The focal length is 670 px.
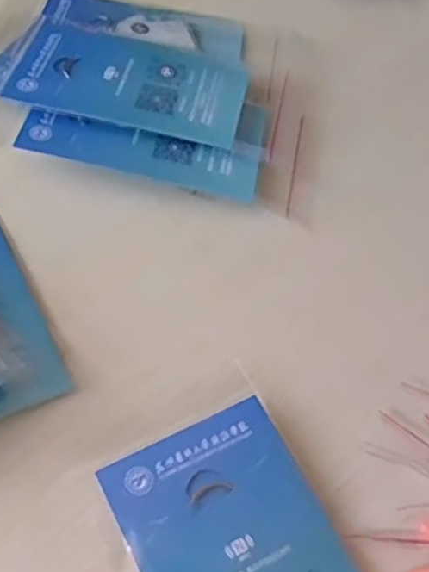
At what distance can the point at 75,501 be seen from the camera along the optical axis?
10.94 inches

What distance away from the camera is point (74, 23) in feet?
1.411

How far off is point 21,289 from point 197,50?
20.1 centimetres

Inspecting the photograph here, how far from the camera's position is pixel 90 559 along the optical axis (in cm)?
26.8

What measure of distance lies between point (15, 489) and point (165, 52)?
0.276m

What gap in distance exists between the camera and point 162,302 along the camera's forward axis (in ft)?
1.121

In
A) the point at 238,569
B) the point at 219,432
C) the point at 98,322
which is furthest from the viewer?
the point at 98,322

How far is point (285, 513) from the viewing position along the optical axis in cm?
28.2

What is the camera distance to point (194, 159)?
379 mm

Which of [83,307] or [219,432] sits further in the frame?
[83,307]

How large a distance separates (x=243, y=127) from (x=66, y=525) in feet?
0.788

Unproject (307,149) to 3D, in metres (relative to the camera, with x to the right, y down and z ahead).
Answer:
(0.055, -0.082, 0.408)

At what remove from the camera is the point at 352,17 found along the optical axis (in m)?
0.475

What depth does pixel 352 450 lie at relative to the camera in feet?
1.008

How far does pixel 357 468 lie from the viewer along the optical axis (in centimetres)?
30.3

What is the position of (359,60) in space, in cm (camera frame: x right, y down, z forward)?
(9.7, -15.1, 45.7)

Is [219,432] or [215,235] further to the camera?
[215,235]

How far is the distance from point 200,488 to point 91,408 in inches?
2.45

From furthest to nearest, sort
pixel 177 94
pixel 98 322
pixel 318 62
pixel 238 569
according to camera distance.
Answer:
pixel 318 62 > pixel 177 94 > pixel 98 322 > pixel 238 569

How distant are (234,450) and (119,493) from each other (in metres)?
0.053

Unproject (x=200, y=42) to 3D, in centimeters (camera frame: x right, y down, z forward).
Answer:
(-1.0, -16.1, 44.5)

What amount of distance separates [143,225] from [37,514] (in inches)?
6.20

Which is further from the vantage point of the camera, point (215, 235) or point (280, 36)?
point (280, 36)
